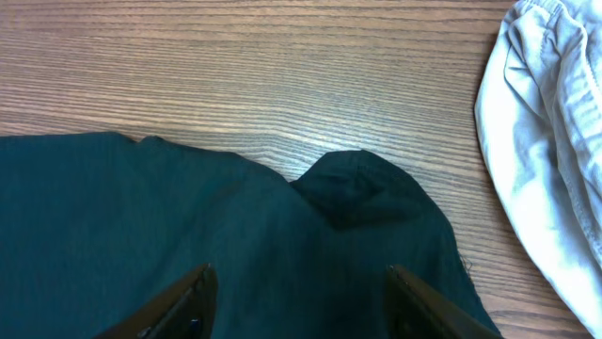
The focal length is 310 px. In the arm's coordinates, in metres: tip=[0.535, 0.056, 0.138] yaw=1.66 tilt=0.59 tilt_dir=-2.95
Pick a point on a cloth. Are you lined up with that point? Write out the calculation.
Cloth: at (538, 112)
Going straight down, the gripper lands at: (309, 246)
Offset right in the image ≈ 0.154 m
Offset up in the image ≈ 0.090 m
Image right, in the arm's axes = (cos(yaw), sin(yaw)) = (cos(1.66), sin(1.66)) = (-0.089, 0.996)
Image up, in the arm's axes = (-sin(yaw), cos(yaw)) = (-0.996, -0.089)
Move = offset right × image right + offset up × image up = 0.154 × (-0.089, 0.996) + 0.090 × (-0.996, -0.089) = (-0.103, 0.145) m
Goal = tip + move = (0.535, 0.056) + (-0.103, 0.145) = (0.432, 0.201) m
Distance to move = √((-0.103)² + 0.145²) = 0.178 m
Lined up (within 0.02 m)? 0.178 ≥ 0.02, so no
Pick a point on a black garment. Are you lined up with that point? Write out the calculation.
Black garment: at (126, 211)
Going straight down, the gripper lands at: (309, 246)
Offset right in the image ≈ -0.153 m
Offset up in the image ≈ 0.023 m
Image right, in the arm's axes = (cos(yaw), sin(yaw)) = (cos(1.66), sin(1.66)) = (-0.089, 0.996)
Image up, in the arm's axes = (-sin(yaw), cos(yaw)) = (-0.996, -0.089)
Move = offset right × image right + offset up × image up = -0.153 × (-0.089, 0.996) + 0.023 × (-0.996, -0.089) = (-0.009, -0.154) m
Goal = tip + move = (0.535, 0.056) + (-0.009, -0.154) = (0.526, -0.098) m
Distance to move = √((-0.009)² + (-0.154)²) = 0.154 m
Lined up (within 0.02 m)? 0.154 ≥ 0.02, so no
